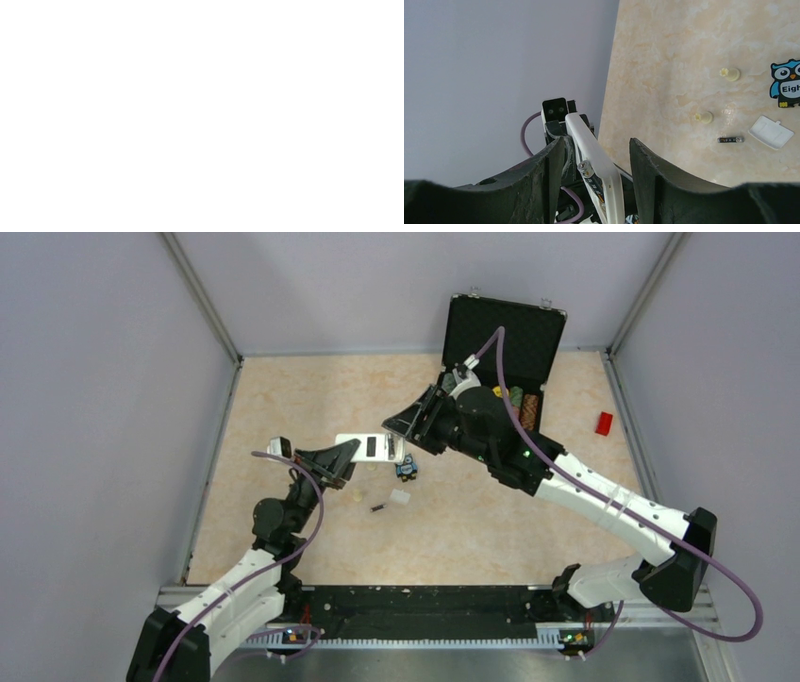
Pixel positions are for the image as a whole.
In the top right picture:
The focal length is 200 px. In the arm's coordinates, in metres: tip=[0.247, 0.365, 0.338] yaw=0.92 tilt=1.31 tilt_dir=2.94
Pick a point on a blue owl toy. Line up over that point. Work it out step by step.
Blue owl toy: pixel (786, 84)
Where the gripper would land: (769, 146)
Gap right in the picture ≈ 0.039 m
Gap up in the picture ≈ 0.090 m
Picture right, in the arm's axes = (cos(yaw), sin(yaw)) = (cos(0.92), sin(0.92)) = (0.606, 0.796)
Picture up, in the arm's axes = (-sin(yaw), cos(yaw)) = (-0.796, 0.606)
Move = gap right × picture right + gap up × picture up = 0.039 × (0.606, 0.796) + 0.090 × (-0.796, 0.606) = (-0.048, 0.086) m
Goal = tip + move = (0.247, 0.365) + (-0.048, 0.086) = (0.199, 0.451) m
Length of the move = √((-0.048)² + 0.086²) = 0.098 m
Already lined up (within 0.02 m)? 0.098 ≥ 0.02, so no
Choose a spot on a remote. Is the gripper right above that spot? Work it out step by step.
Remote: pixel (600, 156)
Where the gripper would land: (769, 146)
Gap right in the picture ≈ -0.007 m
Gap up in the picture ≈ -0.012 m
Picture right, in the arm's axes = (cos(yaw), sin(yaw)) = (cos(0.92), sin(0.92)) = (0.606, 0.796)
Picture up, in the arm's axes = (-sin(yaw), cos(yaw)) = (-0.796, 0.606)
Move = gap right × picture right + gap up × picture up = -0.007 × (0.606, 0.796) + (-0.012) × (-0.796, 0.606) = (0.005, -0.013) m
Goal = tip + move = (0.247, 0.365) + (0.005, -0.013) = (0.252, 0.352) m
Length of the move = √(0.005² + (-0.013)²) = 0.014 m
Lined up (within 0.02 m)? 0.014 < 0.02, so yes
